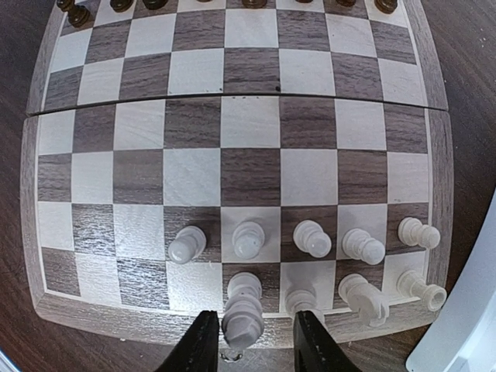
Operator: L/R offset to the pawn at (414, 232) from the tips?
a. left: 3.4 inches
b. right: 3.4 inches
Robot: b
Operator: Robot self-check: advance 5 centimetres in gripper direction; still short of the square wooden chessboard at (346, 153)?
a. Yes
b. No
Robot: a
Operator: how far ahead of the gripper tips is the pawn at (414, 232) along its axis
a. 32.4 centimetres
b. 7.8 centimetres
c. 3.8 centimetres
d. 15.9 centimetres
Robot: c
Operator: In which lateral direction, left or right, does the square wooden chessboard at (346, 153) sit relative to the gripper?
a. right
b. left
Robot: a
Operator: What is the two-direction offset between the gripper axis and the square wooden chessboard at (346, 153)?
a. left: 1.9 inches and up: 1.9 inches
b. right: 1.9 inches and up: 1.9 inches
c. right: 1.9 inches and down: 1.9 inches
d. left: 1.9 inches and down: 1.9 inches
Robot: b
